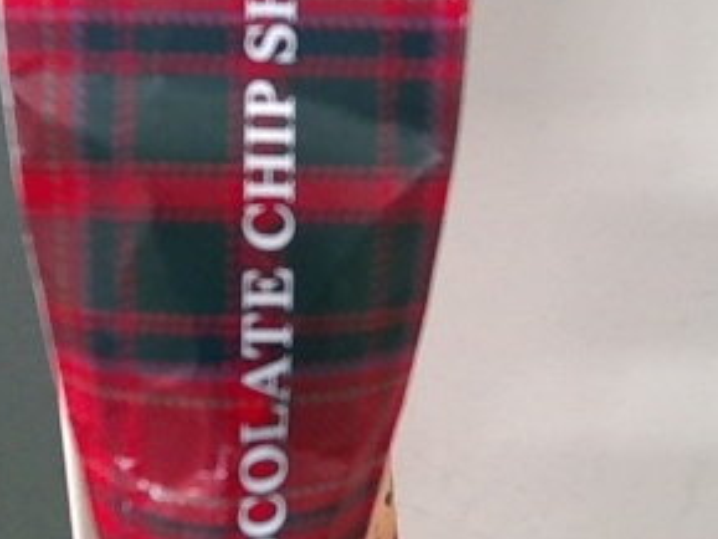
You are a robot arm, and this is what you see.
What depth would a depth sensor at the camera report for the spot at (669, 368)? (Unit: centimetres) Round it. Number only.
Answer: 22
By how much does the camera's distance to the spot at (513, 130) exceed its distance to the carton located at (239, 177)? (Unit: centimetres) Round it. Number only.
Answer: 14
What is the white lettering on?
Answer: The white lettering is on the tartan-patterned package.
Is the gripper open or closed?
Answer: The gripper can't be seen clearly in this photo, so I can't tell.
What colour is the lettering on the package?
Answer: White
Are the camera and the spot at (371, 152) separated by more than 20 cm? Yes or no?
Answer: No
